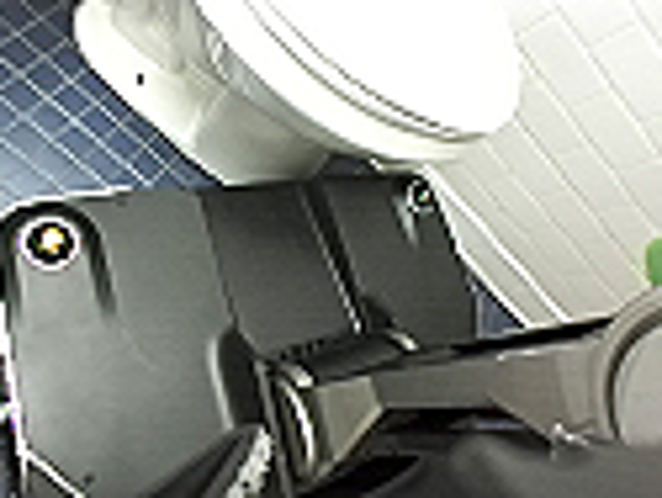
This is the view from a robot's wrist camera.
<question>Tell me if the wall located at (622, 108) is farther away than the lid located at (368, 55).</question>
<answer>yes</answer>
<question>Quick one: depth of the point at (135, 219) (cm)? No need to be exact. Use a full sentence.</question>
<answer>The camera sees the point at (135, 219) at a depth of 53 centimetres.</answer>
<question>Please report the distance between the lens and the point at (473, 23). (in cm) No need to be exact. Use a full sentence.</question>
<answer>The estimated depth of the point at (473, 23) from the camera is 64 centimetres.</answer>
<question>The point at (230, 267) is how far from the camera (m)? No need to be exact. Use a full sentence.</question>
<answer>Seen from the camera, the point at (230, 267) lies at a depth of 0.61 metres.</answer>
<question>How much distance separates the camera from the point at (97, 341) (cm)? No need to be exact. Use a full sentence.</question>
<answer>The point at (97, 341) sits 47 centimetres from the camera.</answer>
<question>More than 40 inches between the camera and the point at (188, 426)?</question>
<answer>no</answer>
